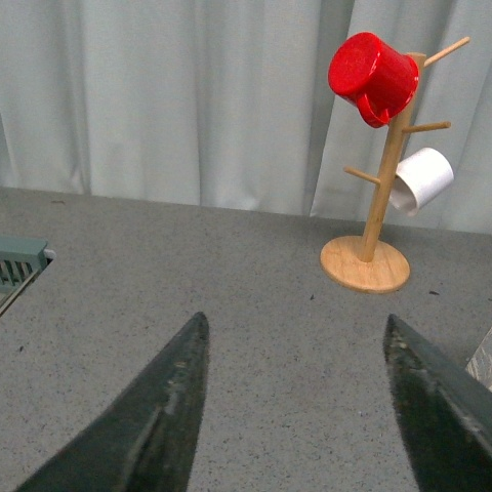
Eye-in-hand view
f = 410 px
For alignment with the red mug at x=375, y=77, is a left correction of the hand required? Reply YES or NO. NO
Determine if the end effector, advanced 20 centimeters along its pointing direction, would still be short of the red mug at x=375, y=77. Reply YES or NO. YES
